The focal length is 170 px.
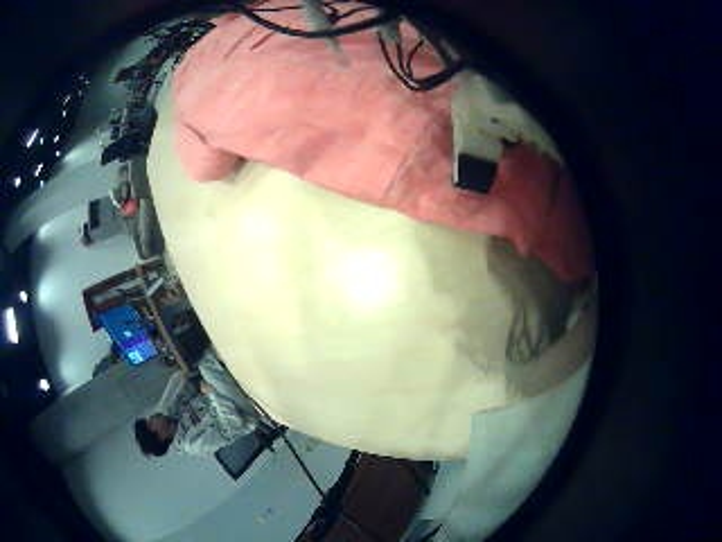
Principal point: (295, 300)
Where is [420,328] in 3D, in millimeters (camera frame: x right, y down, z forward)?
(74, 17, 85)

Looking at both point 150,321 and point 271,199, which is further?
point 150,321

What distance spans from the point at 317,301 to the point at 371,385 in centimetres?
8.3

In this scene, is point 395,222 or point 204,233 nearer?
point 395,222

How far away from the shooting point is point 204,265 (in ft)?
0.737

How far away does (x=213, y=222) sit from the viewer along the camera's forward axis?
0.171 m

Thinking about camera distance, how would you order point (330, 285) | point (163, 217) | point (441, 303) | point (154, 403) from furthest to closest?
point (154, 403)
point (163, 217)
point (330, 285)
point (441, 303)

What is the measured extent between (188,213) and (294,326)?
0.222 m

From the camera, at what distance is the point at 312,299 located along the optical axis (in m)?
0.127

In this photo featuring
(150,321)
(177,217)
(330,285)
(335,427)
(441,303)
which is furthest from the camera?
(150,321)

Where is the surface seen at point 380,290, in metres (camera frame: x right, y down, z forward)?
(0.050, -0.006, 0.093)

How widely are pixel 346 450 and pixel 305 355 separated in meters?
1.693

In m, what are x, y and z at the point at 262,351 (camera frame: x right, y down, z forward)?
(-0.042, 0.066, 0.211)

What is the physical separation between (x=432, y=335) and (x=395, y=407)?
7.9cm

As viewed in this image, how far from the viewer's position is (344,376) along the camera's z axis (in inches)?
5.45

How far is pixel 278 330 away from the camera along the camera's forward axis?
6.72 inches

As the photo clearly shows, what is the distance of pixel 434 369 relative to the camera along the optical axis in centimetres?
8.5

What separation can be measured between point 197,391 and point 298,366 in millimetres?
1339

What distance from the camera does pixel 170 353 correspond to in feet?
5.296

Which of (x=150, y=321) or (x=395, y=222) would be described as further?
(x=150, y=321)

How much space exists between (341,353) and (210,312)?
0.239 meters

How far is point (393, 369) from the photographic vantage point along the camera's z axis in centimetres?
10.5

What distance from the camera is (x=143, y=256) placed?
2785 millimetres
